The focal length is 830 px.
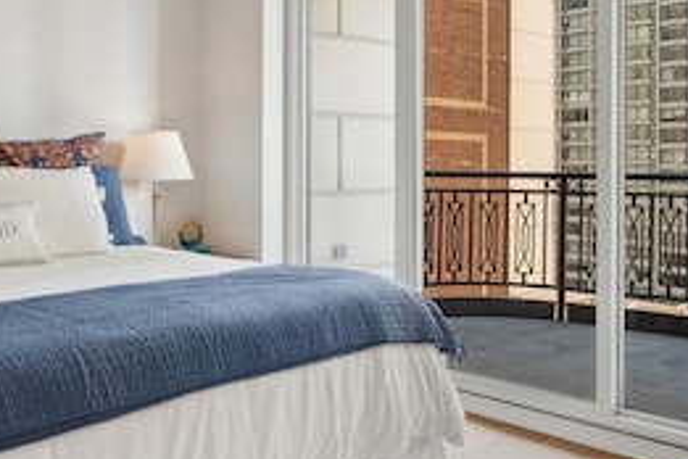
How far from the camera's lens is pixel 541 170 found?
14.8 feet

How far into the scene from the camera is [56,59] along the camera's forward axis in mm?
3942

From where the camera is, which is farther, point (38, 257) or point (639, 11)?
point (639, 11)

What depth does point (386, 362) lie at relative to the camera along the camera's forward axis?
2550 mm

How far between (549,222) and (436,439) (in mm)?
2252

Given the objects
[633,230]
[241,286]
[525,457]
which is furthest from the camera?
[633,230]

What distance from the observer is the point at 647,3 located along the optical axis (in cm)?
355

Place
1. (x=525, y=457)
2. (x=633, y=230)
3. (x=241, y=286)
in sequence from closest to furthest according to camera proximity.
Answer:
(x=241, y=286), (x=525, y=457), (x=633, y=230)

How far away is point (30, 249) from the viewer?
9.36 ft

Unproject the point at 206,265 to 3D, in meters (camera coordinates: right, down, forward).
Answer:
(-0.50, 0.13, 3.00)

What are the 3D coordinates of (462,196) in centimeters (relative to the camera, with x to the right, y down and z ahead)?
(63, -19, 491)

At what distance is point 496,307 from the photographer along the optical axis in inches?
201

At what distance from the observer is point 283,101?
454 centimetres

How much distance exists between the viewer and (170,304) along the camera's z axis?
7.12ft

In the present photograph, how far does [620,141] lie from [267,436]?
198cm

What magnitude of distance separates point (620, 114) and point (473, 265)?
1732 mm

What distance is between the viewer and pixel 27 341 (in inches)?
68.5

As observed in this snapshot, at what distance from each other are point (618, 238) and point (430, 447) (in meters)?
1.19

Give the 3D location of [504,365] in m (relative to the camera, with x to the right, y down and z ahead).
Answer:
(0.73, 0.64, 4.31)

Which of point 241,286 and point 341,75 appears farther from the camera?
point 341,75

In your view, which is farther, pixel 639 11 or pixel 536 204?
pixel 536 204

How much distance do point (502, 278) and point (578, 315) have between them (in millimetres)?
459

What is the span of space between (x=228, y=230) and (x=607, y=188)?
1.99m
